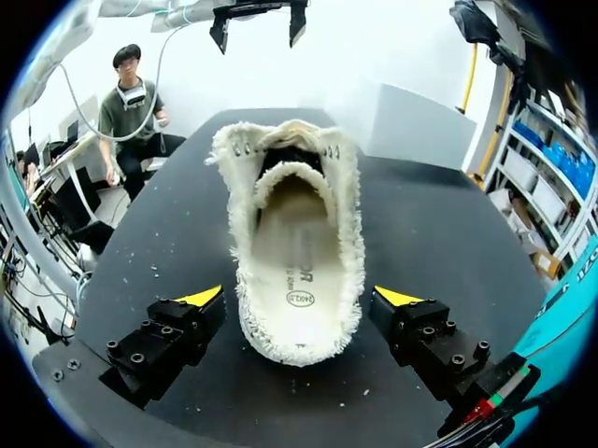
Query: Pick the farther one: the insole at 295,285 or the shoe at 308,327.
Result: the insole
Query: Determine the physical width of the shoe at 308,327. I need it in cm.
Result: approx. 7.3 cm
